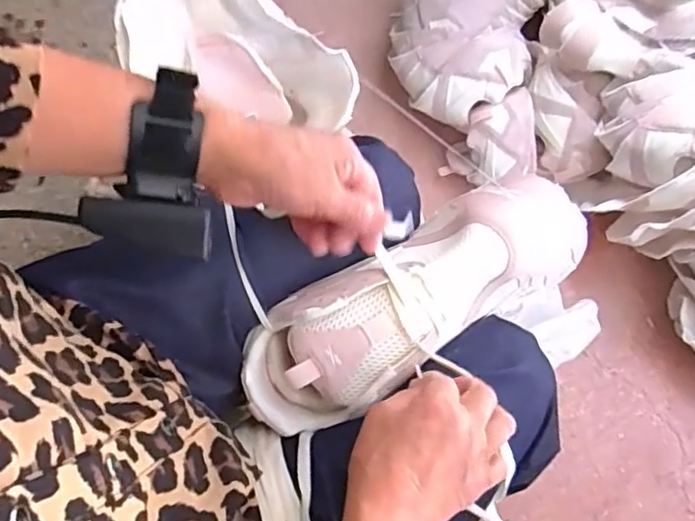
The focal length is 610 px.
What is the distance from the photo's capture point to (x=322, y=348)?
0.431 m

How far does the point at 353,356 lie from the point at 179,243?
0.154 metres

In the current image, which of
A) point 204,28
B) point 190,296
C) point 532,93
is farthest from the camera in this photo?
point 532,93

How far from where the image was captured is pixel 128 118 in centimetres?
30.5

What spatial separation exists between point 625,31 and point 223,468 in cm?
72.3

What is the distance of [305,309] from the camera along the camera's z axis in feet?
1.404

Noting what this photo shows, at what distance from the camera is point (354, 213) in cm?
36.9

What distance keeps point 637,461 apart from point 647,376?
0.384 feet

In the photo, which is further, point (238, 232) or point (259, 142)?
point (238, 232)

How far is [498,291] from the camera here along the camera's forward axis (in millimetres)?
472

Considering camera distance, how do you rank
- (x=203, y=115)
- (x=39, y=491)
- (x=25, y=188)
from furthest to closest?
(x=25, y=188)
(x=203, y=115)
(x=39, y=491)

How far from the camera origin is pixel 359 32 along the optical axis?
3.214ft

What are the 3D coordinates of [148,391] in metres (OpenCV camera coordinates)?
(-0.115, 0.076, 0.353)

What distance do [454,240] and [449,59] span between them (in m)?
0.471

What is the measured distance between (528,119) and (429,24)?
19.5cm

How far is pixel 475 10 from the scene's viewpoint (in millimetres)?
840

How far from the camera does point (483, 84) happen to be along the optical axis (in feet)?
2.680

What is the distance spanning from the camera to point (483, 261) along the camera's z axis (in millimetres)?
449

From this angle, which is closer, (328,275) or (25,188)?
(328,275)

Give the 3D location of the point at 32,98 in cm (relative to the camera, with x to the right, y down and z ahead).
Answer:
(-14.3, -7.4, 27.7)

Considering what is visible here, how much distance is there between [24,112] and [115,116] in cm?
4.0

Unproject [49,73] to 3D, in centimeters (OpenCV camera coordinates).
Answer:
(-13.7, -8.6, 28.1)
